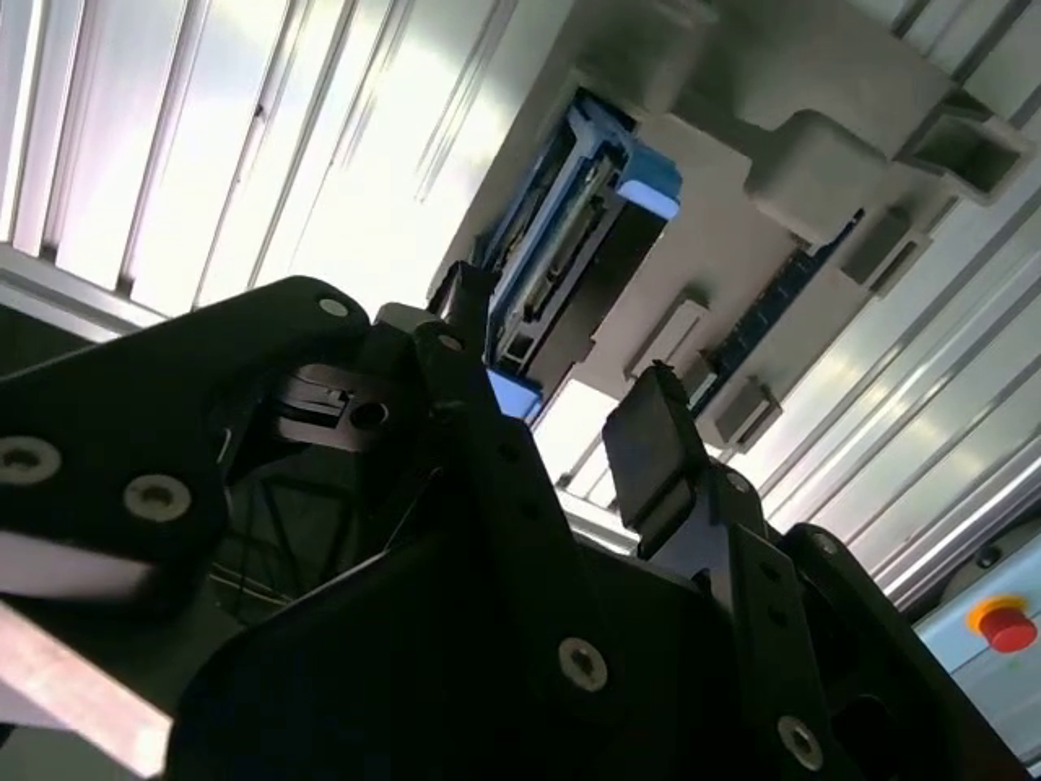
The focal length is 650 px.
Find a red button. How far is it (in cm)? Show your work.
Pixel: (1010, 633)
Opposite edges: (995, 611), (1022, 649)
Size in the image = √((1022 − 995)² + (649 − 611)²) = 47 px
Actual size ≈ 2.8 cm
Distance = focal length × actual size ÷ size in the image = 650 × 2.8 ÷ 47 = 38.7 cm
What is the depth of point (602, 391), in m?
0.374
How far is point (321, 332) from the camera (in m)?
0.096
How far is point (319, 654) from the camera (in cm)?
6.1
